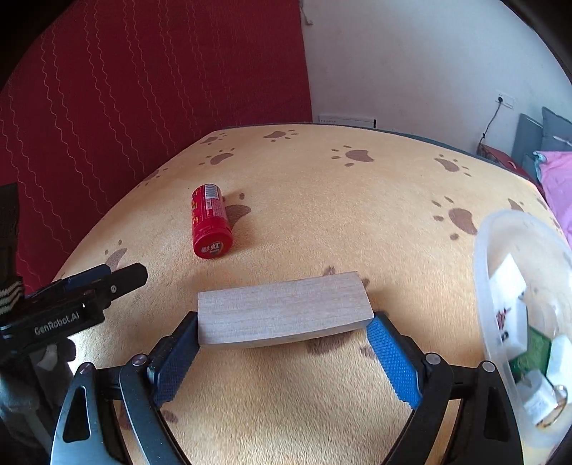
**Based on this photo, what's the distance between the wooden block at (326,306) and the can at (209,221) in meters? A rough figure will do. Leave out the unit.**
0.12

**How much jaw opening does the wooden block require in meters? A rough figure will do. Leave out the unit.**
0.03

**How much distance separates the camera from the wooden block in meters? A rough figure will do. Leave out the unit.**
0.11

